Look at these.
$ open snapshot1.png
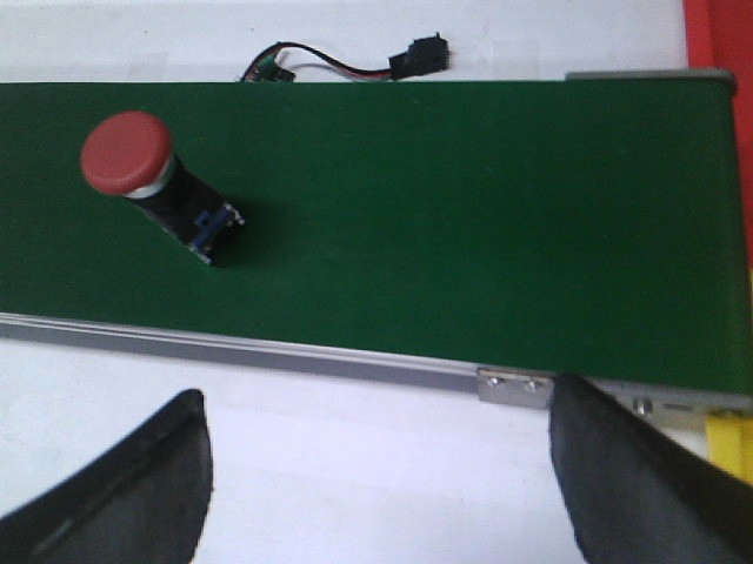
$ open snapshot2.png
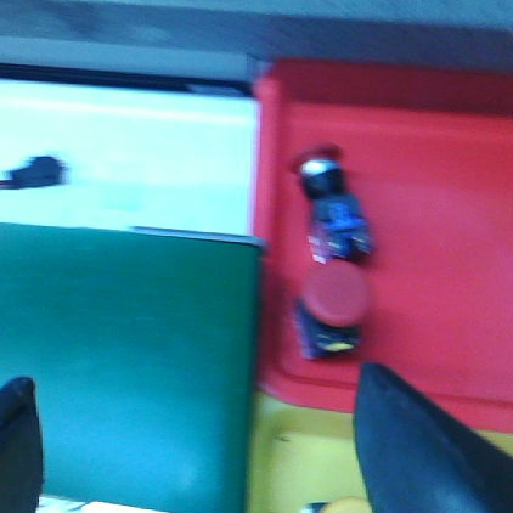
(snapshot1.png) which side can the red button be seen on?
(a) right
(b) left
b

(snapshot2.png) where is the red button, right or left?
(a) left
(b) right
b

